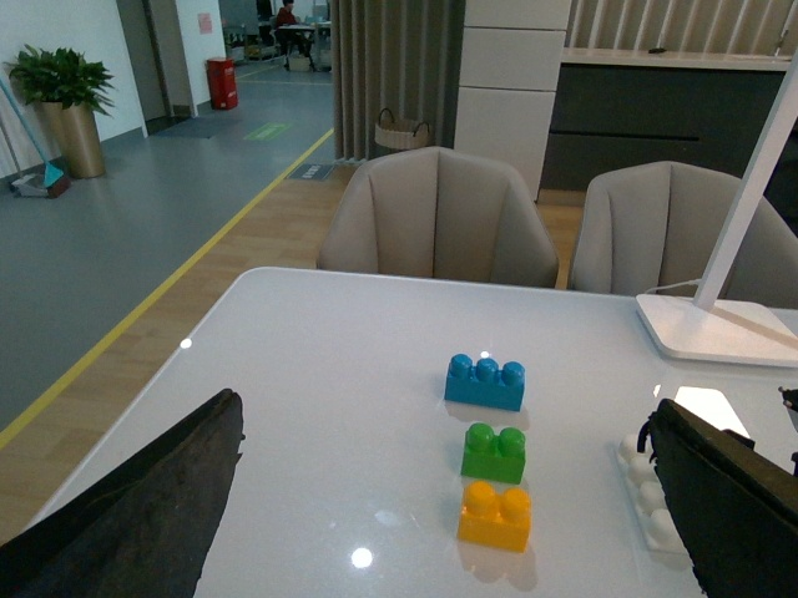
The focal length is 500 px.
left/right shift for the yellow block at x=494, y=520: right 8 cm
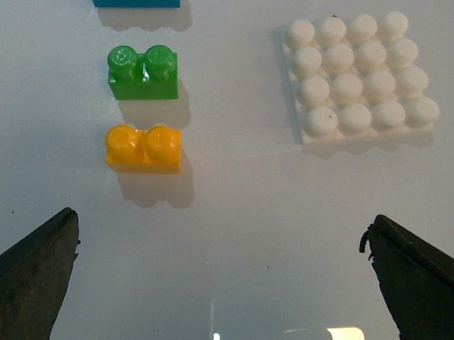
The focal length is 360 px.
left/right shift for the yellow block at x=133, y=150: left 5 cm
